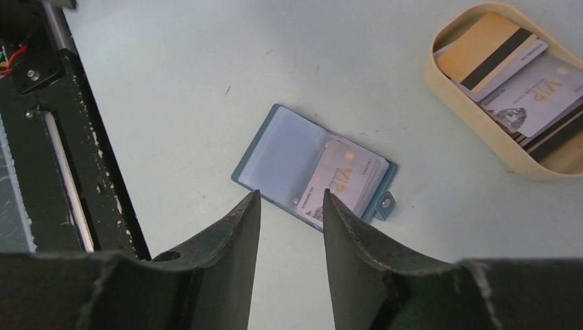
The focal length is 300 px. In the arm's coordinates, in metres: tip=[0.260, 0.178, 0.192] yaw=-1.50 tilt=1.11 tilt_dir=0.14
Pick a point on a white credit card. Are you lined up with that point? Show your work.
White credit card: pixel (343, 172)
Going straight down, the gripper lands at: (314, 215)
Offset right in the image ≈ 0.031 m
Offset up in the image ≈ 0.045 m
Image right, in the arm's axes = (cos(yaw), sin(yaw)) = (cos(-1.50), sin(-1.50)) = (0.071, -0.997)
Image up, in the arm's axes = (-sin(yaw), cos(yaw)) = (0.997, 0.071)
Move = offset right × image right + offset up × image up = 0.031 × (0.071, -0.997) + 0.045 × (0.997, 0.071) = (0.047, -0.028) m
Target = tip + move = (0.260, 0.178) + (0.047, -0.028) = (0.307, 0.150) m
Length of the move = √(0.047² + (-0.028)²) = 0.055 m
Lined up (within 0.02 m)? 0.055 ≥ 0.02, so no
